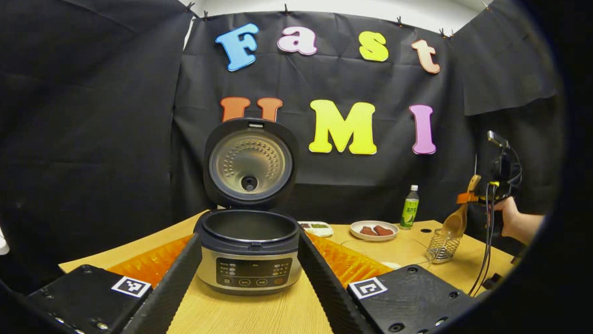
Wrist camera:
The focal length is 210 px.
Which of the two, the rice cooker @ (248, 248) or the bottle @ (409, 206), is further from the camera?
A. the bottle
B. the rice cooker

A

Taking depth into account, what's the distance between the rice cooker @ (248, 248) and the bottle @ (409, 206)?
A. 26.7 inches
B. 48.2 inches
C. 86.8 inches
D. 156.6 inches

A

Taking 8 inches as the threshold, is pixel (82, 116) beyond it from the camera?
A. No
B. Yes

B

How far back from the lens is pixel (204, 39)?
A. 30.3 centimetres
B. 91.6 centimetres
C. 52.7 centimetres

B

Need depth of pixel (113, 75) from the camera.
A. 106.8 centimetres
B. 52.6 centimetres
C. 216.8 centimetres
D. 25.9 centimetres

B

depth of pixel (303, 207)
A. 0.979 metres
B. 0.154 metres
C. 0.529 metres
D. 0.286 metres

A

